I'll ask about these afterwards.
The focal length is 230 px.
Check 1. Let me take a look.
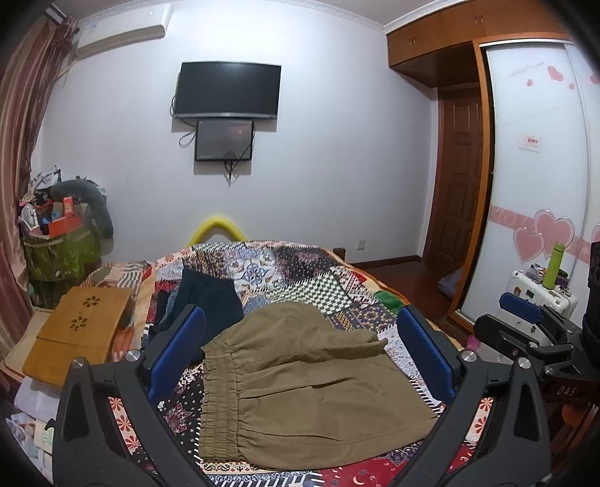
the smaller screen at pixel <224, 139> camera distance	1365 millimeters
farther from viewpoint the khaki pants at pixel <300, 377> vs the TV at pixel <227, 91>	the TV
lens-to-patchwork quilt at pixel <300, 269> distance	877 millimeters
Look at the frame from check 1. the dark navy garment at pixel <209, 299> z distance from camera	619 millimeters
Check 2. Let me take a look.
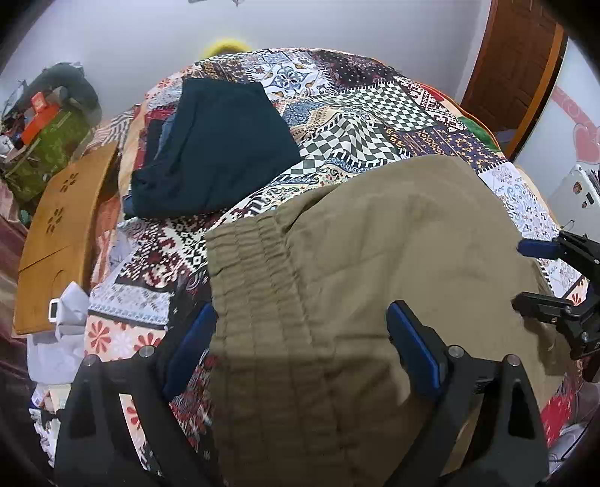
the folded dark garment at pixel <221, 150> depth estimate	307 millimeters
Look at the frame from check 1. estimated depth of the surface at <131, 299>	678 millimeters
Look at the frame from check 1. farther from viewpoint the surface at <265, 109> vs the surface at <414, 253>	the surface at <414, 253>
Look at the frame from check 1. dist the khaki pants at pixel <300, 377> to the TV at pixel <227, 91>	1624 millimeters
